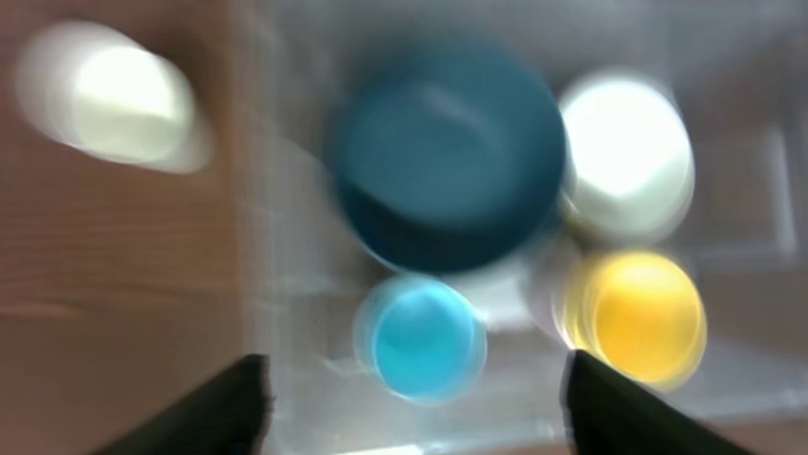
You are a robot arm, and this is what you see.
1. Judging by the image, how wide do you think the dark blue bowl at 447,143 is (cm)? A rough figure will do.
17
